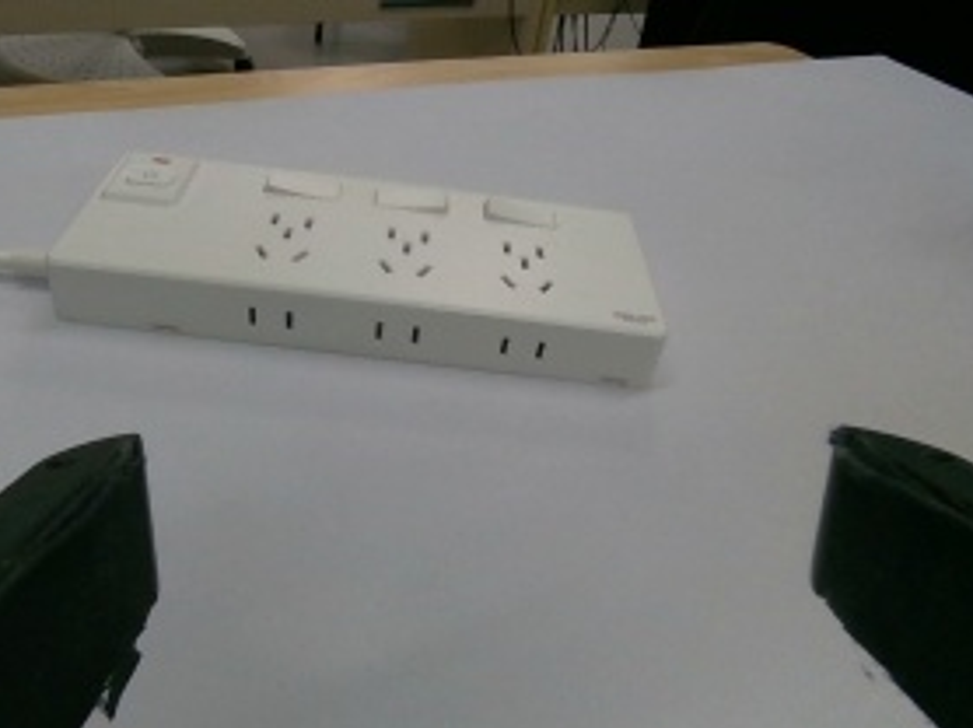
How far away from the viewer does the power strip at 215,250 sit?
a) 46.7 centimeters
b) 141.9 centimeters
c) 81.5 centimeters
d) 26.8 centimeters
Answer: d
how long the power strip at 215,250 in real life
a) 44.2 centimeters
b) 191.7 centimeters
c) 21.2 centimeters
d) 92.0 centimeters
Answer: c
